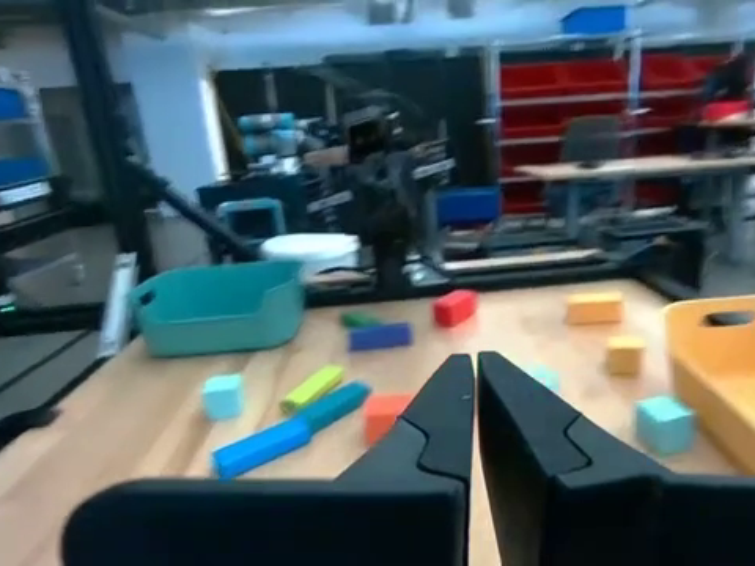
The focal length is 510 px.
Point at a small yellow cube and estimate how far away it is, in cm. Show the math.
Position in the image: (625, 351)
Opposite edges: (625, 335), (625, 374)
Size in pixels = 374 - 335 = 39 px
Actual size ≈ 3.8 cm
Distance from the camera = focal length · actual size / size in pixels = 510 · 3.8 / 39 = 49.7 cm
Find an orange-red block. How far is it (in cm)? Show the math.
Position in the image: (456, 305)
Opposite edges: (434, 318), (476, 297)
Size in pixels = √((476 - 434)² + (318 - 297)²) = 47 px
Actual size ≈ 6.4 cm
Distance from the camera = focal length · actual size / size in pixels = 510 · 6.4 / 47 = 69.4 cm
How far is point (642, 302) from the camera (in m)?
0.682
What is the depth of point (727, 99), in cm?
356.5
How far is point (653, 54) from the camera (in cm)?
368.7
